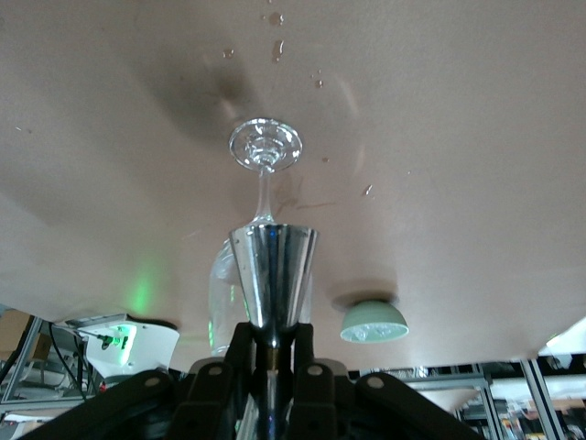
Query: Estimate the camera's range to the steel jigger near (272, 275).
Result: about 139mm
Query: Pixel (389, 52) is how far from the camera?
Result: about 265mm
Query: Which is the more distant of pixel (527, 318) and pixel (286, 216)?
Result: pixel (527, 318)
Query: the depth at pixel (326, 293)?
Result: about 672mm
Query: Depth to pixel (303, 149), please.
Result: about 349mm
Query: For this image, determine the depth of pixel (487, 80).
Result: about 285mm
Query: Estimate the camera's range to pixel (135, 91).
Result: about 288mm
